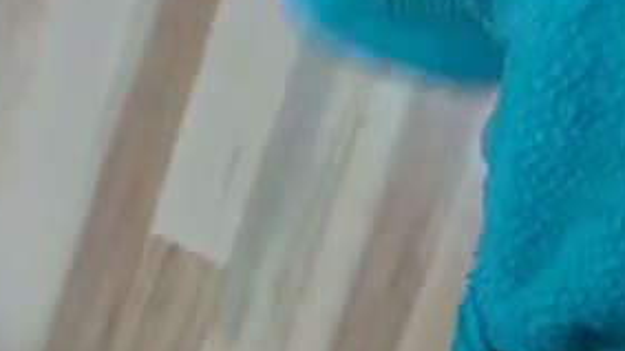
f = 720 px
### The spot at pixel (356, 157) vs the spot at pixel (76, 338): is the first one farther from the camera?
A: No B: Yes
A

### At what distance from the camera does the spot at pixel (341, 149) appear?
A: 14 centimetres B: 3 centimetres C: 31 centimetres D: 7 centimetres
C

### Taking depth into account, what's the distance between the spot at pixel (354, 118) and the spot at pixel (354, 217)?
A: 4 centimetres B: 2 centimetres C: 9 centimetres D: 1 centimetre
A

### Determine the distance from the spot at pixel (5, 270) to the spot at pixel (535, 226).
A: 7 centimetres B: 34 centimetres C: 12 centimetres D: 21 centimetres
B

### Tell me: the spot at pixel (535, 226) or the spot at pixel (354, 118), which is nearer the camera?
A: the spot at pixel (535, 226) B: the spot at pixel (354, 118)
A

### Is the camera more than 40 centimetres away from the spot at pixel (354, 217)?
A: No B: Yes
A

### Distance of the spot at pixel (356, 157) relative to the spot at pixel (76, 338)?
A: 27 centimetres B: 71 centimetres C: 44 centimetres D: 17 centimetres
D

